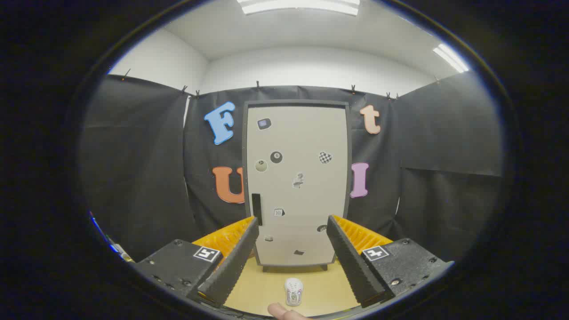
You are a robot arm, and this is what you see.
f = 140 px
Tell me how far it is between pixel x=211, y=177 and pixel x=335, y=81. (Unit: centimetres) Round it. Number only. 137
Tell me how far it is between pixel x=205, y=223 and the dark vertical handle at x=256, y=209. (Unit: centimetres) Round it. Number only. 80
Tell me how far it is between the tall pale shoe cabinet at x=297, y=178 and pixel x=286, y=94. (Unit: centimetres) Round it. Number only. 82
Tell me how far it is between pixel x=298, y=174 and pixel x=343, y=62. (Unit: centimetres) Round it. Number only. 143
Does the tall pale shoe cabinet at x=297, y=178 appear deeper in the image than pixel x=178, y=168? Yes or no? No.
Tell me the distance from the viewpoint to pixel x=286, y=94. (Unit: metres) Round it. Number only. 0.98
